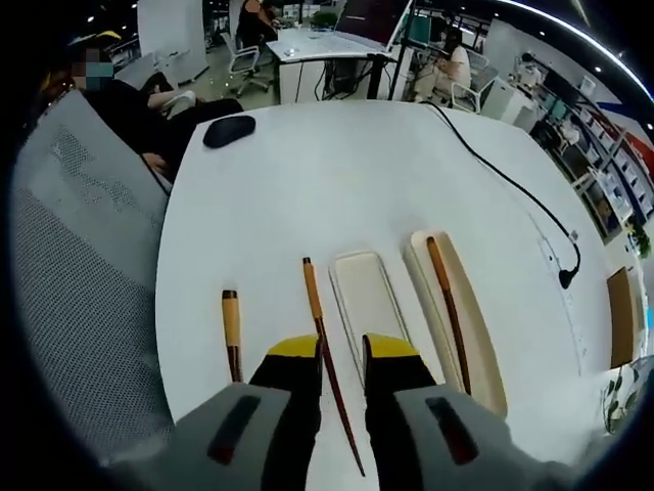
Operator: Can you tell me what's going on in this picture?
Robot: A gripper with yellow-tipped jaws is reaching over a white table that holds slim wooden sticks, pale trays, a mouse and a cable, with people sitting in an office beyond.
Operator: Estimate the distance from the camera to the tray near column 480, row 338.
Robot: 0.166 m
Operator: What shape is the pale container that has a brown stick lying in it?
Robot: It is long and narrow with rounded ends.
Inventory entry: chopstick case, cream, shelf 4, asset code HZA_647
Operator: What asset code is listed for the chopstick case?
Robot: The asset code listed is HZA_647.
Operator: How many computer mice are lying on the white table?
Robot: Just one
